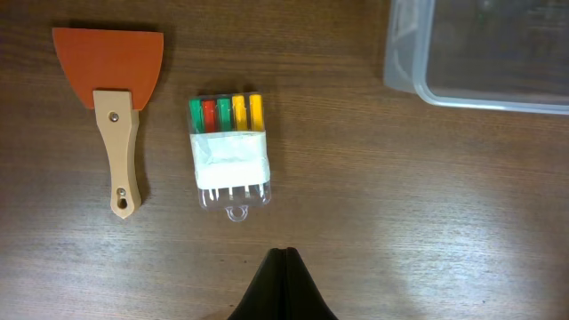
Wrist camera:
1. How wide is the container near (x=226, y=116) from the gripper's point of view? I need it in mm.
~68 mm.
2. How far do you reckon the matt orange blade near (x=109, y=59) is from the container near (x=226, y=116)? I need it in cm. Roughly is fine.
~12 cm.
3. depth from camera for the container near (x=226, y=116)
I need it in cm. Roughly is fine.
~27 cm.
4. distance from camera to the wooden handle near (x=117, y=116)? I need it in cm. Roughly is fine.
~27 cm.
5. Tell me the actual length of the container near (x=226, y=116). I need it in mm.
~126 mm.
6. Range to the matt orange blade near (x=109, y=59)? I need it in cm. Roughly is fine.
~26 cm.
